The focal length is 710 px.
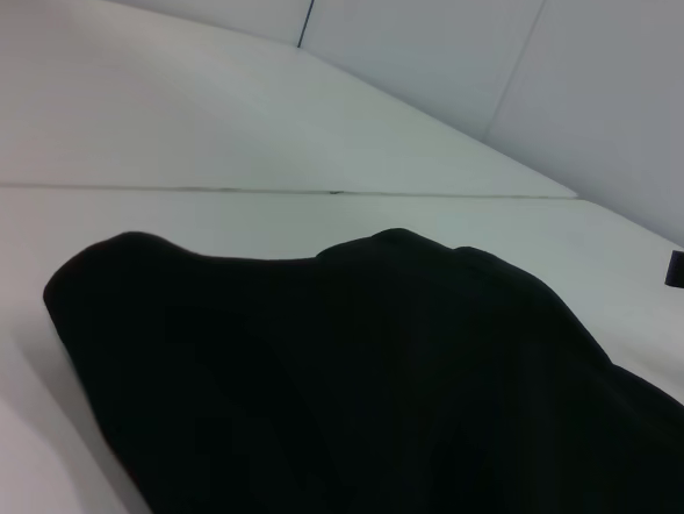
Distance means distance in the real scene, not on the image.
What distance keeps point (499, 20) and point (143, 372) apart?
0.853 metres

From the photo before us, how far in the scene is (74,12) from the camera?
0.819 m

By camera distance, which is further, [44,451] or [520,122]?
[520,122]

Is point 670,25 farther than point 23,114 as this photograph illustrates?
Yes

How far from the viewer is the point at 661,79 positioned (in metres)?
0.843

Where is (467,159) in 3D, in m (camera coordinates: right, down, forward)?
(0.149, -0.115, 0.841)

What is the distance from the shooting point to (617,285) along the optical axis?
59.0 centimetres

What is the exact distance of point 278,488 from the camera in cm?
22.7

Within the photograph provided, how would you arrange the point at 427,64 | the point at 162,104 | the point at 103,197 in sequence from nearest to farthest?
the point at 103,197 → the point at 162,104 → the point at 427,64

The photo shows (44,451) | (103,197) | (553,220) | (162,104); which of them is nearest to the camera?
(44,451)

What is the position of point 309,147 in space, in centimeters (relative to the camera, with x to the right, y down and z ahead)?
(-3.0, -10.1, 64.7)

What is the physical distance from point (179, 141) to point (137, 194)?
126mm

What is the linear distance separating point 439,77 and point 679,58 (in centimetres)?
32.3

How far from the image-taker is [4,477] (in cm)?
20.1

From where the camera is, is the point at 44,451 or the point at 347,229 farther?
the point at 347,229

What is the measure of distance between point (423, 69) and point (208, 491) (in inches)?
35.93

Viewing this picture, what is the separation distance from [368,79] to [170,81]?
48.5 centimetres

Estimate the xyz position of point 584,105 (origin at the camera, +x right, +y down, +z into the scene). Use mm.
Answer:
(307, -192, 905)

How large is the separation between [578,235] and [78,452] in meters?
0.581

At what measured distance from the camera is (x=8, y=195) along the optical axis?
0.359m

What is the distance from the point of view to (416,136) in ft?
2.834

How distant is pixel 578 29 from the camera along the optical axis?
0.901 meters

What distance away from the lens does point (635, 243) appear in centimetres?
75.9
